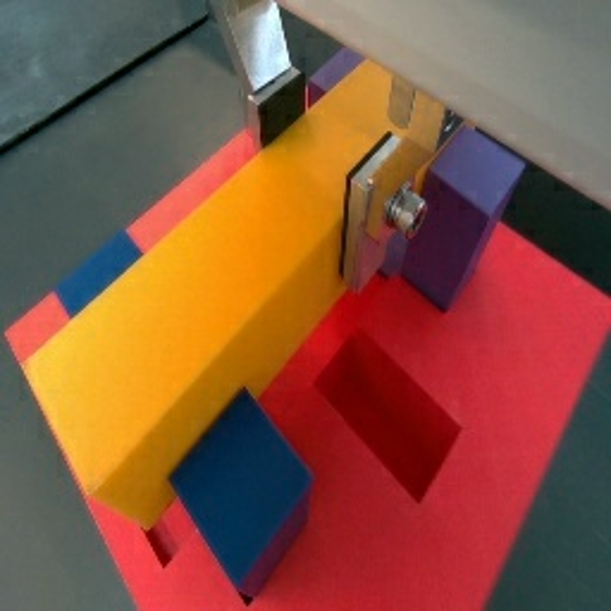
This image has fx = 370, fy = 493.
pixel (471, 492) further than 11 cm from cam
yes
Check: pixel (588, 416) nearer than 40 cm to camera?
yes
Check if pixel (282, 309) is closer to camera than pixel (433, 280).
yes
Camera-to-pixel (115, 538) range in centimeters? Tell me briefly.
I'd say 14.9 cm.
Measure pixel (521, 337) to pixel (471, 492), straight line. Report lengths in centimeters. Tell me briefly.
About 6.7 cm.
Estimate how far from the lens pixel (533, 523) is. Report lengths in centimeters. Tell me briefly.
The camera is 19.5 cm from pixel (533, 523).
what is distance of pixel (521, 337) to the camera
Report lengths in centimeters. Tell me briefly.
About 18.2 cm from the camera.
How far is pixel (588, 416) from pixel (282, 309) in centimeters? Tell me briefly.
Estimated: 21.1 cm.
